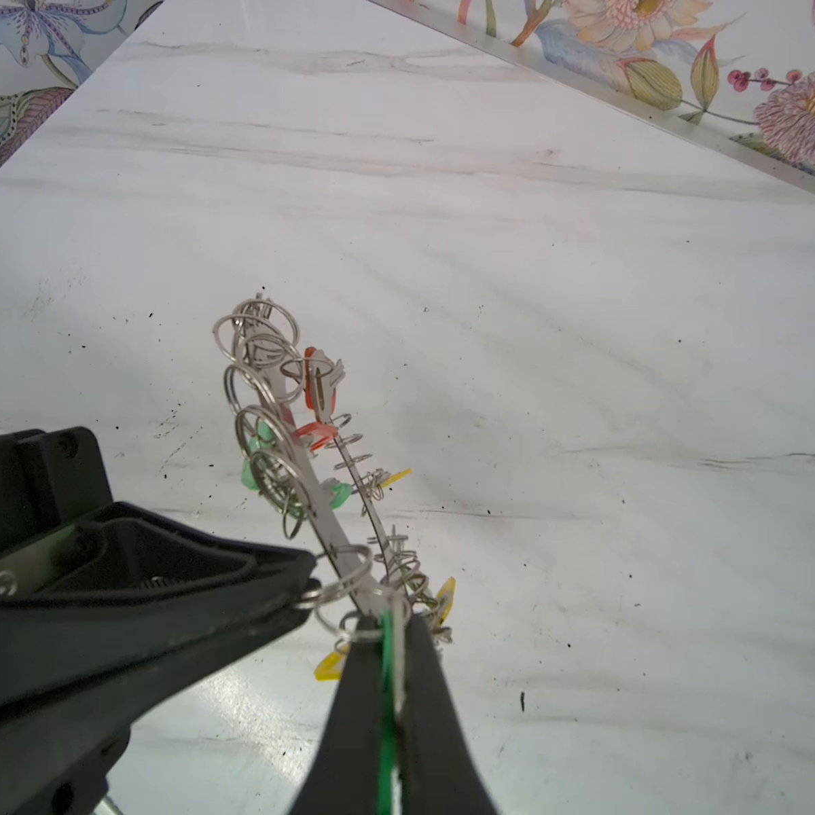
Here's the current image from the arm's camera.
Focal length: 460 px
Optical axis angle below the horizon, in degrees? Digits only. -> 75
